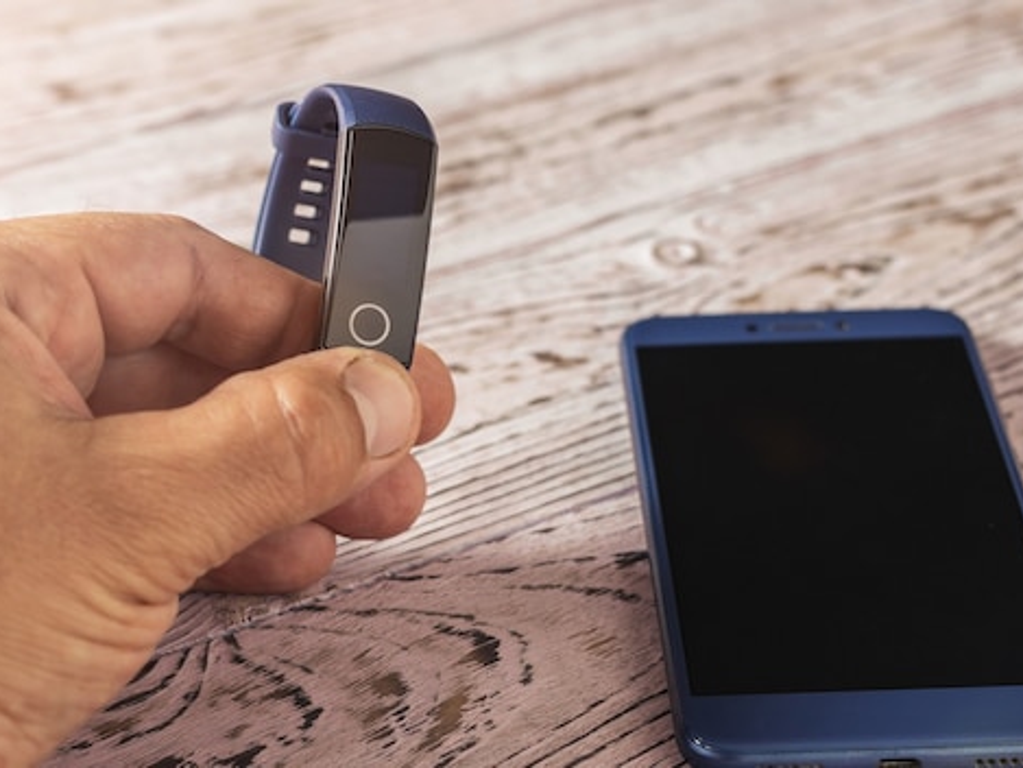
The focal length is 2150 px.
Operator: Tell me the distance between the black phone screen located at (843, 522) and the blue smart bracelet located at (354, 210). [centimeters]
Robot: Roughly 10.2 centimeters.
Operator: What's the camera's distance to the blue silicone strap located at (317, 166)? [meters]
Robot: About 0.396 meters.
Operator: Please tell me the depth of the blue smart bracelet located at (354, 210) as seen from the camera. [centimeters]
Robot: Roughly 35.4 centimeters from the viewpoint.
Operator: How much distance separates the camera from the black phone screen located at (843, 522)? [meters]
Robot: 0.376 meters from the camera.
